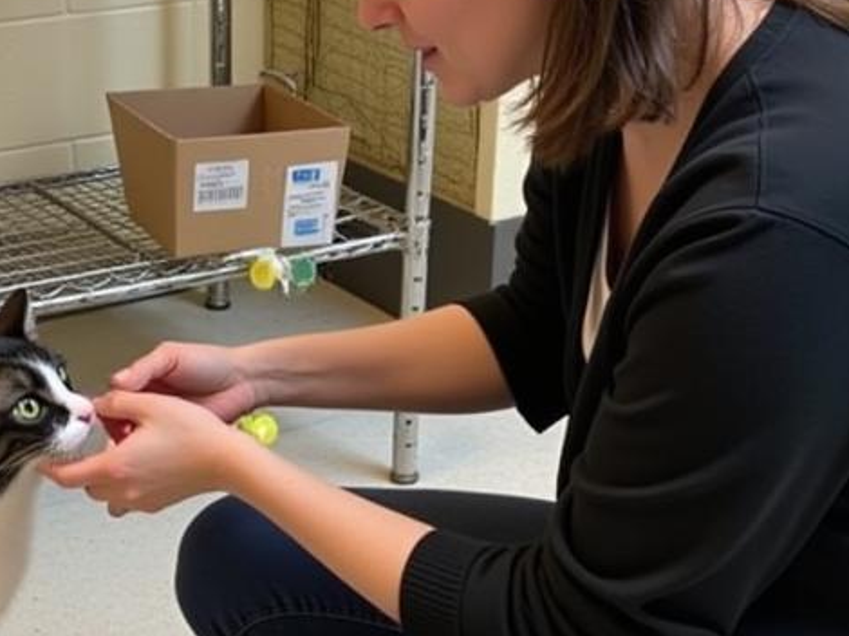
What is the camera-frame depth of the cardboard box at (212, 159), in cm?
211.3
